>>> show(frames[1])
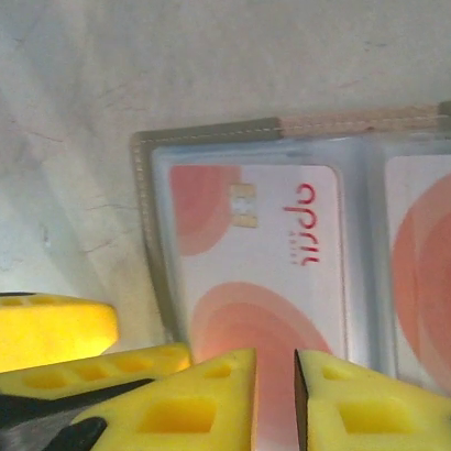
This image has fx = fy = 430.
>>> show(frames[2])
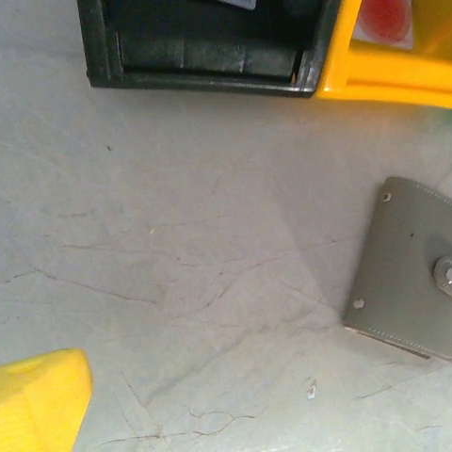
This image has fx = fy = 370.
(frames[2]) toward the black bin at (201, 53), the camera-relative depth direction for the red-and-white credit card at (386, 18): closer
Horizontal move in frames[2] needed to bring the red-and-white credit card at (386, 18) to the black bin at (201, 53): left.
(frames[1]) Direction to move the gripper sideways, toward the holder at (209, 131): left.
